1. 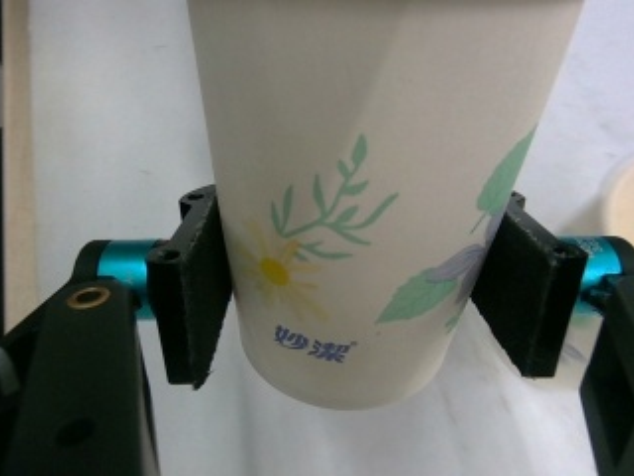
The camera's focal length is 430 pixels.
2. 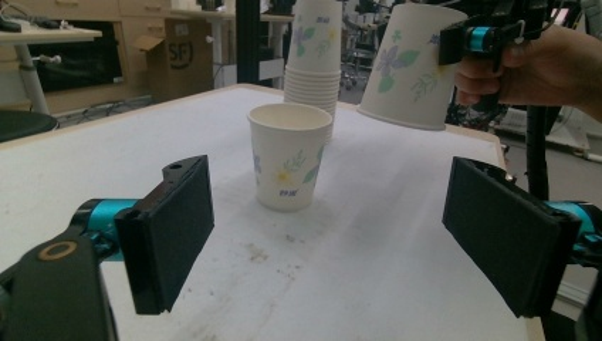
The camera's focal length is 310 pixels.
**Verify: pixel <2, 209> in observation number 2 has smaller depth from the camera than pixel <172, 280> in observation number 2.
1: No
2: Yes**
1

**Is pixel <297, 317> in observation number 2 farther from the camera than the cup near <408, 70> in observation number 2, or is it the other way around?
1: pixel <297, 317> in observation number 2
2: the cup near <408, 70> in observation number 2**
2

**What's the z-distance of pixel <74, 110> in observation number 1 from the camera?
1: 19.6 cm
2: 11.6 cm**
1

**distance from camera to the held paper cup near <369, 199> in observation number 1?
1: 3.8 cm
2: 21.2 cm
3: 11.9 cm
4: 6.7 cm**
4

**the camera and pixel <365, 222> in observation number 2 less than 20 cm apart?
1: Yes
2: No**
2

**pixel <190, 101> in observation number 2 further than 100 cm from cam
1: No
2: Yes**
1

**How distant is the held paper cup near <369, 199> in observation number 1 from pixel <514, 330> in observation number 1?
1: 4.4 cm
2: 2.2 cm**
1

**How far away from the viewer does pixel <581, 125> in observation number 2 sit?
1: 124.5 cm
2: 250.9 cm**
2

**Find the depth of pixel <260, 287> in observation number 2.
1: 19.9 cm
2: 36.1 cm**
1

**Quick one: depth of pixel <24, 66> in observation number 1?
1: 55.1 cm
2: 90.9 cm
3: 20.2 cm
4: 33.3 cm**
3

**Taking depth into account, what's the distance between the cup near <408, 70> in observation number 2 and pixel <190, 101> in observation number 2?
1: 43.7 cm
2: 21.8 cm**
1

